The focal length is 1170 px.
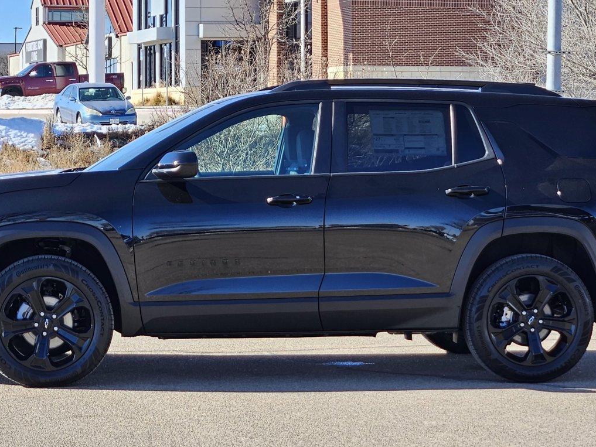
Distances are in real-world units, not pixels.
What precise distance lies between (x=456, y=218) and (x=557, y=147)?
2.92 feet

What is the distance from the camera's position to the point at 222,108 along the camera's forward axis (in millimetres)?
7226

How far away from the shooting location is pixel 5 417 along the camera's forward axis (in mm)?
6306

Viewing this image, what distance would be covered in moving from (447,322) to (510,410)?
2.79 ft

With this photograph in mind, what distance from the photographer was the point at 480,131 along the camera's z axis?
7.42 meters

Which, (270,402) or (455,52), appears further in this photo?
(455,52)

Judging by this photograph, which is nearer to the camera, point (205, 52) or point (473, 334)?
point (473, 334)

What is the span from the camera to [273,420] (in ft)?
20.7

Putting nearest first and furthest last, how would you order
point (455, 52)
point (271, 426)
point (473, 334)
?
point (271, 426) → point (473, 334) → point (455, 52)

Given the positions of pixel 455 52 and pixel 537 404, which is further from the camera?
pixel 455 52

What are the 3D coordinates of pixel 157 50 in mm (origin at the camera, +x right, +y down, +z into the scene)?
(-7336, -9085, 61010)

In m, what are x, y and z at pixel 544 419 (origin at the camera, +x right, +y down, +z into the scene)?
(1.34, 1.07, 6.37)

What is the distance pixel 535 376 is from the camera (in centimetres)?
735

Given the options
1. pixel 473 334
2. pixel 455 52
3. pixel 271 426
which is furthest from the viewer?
pixel 455 52

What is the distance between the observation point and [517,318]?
7.33 m

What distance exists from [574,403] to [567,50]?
14.0 metres

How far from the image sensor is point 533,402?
6.84 metres

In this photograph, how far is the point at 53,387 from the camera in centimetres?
704

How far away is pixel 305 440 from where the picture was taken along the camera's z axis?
19.3 ft

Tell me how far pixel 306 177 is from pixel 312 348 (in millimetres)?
2113

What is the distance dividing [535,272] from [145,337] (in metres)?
3.44

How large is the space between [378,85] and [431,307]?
1.47 metres

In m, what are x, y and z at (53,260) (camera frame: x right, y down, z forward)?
(-1.46, 0.22, 6.92)
